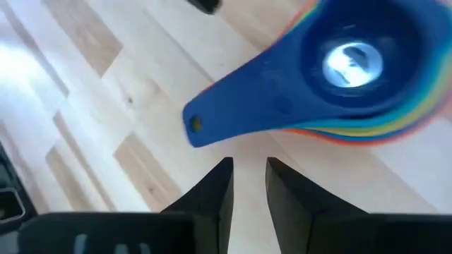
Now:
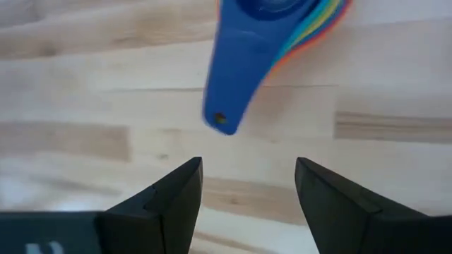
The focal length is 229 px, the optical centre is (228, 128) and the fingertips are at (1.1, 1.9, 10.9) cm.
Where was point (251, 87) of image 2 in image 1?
[248, 127]
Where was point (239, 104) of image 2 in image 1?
[223, 131]
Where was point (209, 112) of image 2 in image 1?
[190, 108]
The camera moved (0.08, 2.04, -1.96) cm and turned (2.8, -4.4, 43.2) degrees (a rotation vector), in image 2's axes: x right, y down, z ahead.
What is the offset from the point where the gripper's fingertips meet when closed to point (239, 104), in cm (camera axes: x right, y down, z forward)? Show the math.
Match in image 1: (223, 131)
Lens distortion: small
Corrected for the turn = (223, 131) rotated by (-2.8, 4.4, -43.2) degrees = (246, 137)
Parallax in y = 137 − 104 = 33 px
Pixels from centre = 137 − 128 = 9 px
Depth = (focal length × move down − pixels from centre × move ahead) ÷ parallax = (229 × 2.04 − 9 × (-1.96)) ÷ 33 = (467.16 − (-17.64)) ÷ 33 = 484.8 ÷ 33 = 14.7 cm
Right of the camera = (x − centre x) × depth ÷ focal length = (239 − 228) × 14.7 ÷ 229 = 0.7 cm
Down from the camera = (y − centre y) × depth ÷ focal length = (104 − 128) × 14.7 ÷ 229 = -1.5 cm
From the fingertips = (right, down, depth) − fingertips = (0.7, -1.5, 14.7) − (1.1, 1.9, 10.9) = (-0.4, -3.4, 3.8) cm
Between the fingers? no
